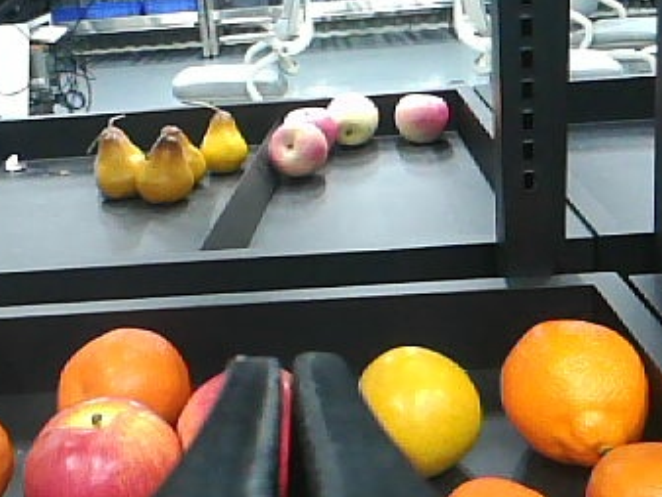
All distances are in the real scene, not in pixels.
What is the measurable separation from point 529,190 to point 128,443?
1.224ft

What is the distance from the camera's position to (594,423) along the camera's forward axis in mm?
608

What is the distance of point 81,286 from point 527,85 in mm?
424

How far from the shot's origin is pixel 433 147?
140.8 cm

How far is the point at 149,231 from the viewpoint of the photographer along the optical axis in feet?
3.784

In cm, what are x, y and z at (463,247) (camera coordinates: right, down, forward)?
(11.5, -0.1, 86.2)

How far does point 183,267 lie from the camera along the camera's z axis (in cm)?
86.6

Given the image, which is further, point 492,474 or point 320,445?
point 492,474

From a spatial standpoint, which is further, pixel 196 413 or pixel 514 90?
pixel 514 90

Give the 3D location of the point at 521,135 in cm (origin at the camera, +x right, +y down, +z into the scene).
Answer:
(14.5, -8.6, 75.4)

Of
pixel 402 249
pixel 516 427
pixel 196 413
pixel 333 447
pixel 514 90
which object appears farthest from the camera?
pixel 402 249

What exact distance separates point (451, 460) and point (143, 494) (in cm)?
19.3

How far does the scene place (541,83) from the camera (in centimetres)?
73.9

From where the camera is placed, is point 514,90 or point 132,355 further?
point 514,90

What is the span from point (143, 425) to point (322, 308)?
22.9cm

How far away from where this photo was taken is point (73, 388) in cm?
65.6

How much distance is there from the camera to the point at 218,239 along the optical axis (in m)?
1.058

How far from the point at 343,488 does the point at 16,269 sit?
0.834m

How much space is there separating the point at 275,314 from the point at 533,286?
200 millimetres

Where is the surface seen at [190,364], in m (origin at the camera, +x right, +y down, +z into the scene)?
(-0.112, 0.093, 0.786)

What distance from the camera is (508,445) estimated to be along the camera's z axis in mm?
680

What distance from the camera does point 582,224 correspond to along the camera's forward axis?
88.6 centimetres

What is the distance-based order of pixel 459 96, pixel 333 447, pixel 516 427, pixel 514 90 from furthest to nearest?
pixel 459 96 > pixel 514 90 > pixel 516 427 > pixel 333 447
